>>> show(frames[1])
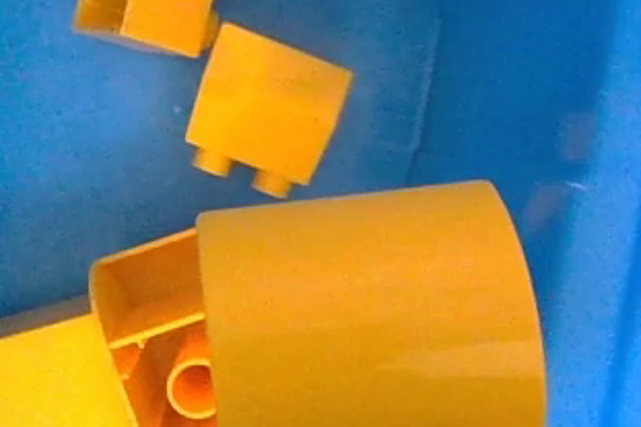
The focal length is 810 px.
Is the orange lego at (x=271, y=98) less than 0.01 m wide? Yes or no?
no
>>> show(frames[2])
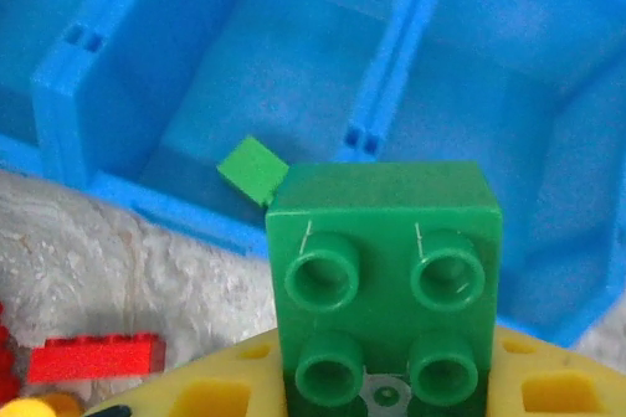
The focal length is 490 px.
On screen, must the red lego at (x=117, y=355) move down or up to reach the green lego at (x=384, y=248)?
up
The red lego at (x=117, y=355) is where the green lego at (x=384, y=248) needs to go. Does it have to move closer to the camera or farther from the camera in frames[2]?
farther
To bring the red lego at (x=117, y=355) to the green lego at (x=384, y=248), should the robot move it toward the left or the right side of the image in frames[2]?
right
